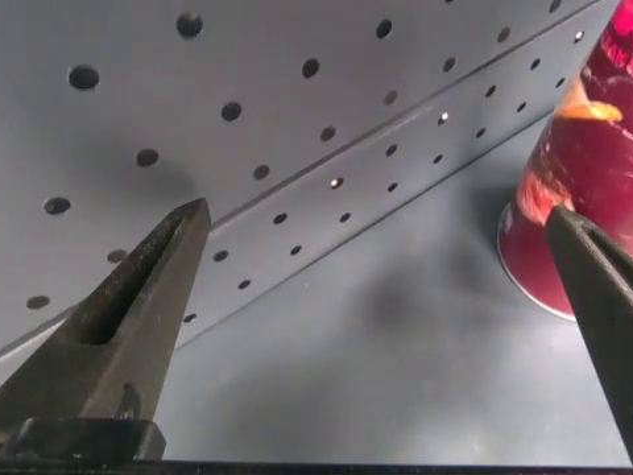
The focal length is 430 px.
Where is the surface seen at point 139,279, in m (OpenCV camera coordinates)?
(-0.039, 0.009, 0.097)

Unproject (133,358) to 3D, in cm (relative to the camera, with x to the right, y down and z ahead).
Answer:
(-3.5, 2.3, 8.4)

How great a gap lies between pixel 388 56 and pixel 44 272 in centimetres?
11.6

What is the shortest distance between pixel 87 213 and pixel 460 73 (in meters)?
0.129

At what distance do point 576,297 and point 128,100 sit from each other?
0.118 m

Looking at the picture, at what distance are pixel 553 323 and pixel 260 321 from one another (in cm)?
11.4

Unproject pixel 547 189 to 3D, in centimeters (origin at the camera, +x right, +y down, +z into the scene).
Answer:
(7.6, -1.6, 13.7)

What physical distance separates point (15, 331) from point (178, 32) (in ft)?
0.325

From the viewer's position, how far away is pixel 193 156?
12.1cm

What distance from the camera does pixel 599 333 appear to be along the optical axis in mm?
95

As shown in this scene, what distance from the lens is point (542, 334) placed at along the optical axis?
0.154 meters

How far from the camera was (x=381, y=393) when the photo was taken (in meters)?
0.153

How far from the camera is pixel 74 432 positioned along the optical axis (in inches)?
2.53

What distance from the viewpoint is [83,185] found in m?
0.109

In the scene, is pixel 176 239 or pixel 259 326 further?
pixel 259 326

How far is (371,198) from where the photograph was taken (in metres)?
0.179

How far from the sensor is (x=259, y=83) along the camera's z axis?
11.5 centimetres

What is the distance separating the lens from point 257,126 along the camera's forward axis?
0.408ft

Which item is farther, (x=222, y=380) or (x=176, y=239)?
(x=222, y=380)

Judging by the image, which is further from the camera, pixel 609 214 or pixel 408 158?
pixel 408 158

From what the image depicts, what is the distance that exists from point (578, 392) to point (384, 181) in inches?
4.12
